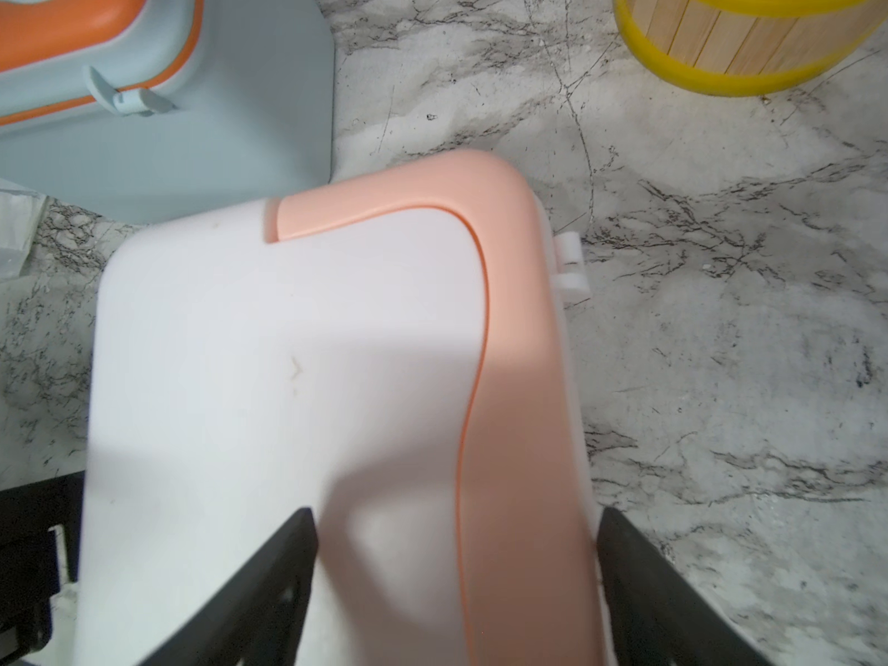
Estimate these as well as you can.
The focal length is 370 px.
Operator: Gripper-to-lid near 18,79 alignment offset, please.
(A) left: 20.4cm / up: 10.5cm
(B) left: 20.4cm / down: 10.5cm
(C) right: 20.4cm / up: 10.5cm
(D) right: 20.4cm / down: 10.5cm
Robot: A
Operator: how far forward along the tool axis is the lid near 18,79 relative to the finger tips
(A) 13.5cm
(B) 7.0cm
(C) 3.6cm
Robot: A
